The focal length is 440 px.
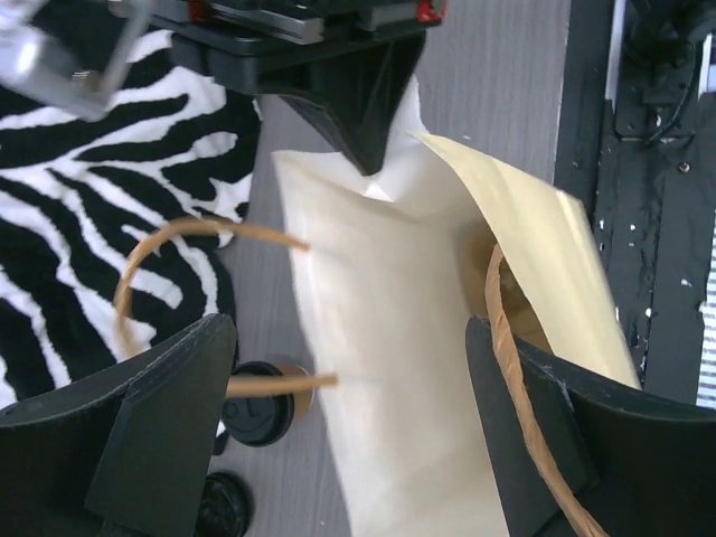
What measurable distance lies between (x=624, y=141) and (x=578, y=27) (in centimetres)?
13.9

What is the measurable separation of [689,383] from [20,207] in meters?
0.691

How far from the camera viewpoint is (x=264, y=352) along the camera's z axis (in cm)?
56.8

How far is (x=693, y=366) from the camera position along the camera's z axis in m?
0.416

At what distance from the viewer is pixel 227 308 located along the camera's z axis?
0.574 m

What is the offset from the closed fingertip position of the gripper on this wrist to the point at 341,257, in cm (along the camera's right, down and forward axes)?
(-0.7, -2.6, 11.5)

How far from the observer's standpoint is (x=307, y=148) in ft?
1.878

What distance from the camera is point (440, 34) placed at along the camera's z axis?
52.5 centimetres

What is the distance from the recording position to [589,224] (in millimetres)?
463

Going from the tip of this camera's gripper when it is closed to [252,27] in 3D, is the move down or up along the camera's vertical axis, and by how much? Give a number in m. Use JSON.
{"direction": "up", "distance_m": 0.097}

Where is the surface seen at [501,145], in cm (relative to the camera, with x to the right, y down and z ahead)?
(16.0, -14.1, 49.2)

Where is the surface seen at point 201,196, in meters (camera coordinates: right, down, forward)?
(-0.195, -0.092, 0.543)

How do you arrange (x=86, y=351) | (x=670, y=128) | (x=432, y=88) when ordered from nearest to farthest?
1. (x=670, y=128)
2. (x=86, y=351)
3. (x=432, y=88)

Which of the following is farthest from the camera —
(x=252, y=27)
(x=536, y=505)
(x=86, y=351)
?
(x=86, y=351)

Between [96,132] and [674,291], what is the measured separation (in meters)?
0.614

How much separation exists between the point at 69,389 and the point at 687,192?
52.0 centimetres

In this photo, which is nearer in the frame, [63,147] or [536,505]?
[536,505]

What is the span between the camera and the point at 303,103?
19.0 centimetres

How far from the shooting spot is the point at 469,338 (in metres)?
0.147

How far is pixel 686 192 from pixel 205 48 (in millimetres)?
465

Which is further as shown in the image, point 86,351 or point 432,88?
point 432,88

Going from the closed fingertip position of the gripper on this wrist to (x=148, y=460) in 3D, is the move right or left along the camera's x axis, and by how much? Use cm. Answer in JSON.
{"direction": "left", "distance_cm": 3.9}

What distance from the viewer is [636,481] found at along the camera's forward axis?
0.062 metres

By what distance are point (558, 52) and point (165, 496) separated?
0.550 meters

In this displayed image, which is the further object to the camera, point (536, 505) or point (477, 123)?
point (477, 123)

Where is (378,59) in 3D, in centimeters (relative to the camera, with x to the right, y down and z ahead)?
(0.9, -9.3, 19.3)

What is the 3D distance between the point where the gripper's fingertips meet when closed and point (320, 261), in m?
0.111
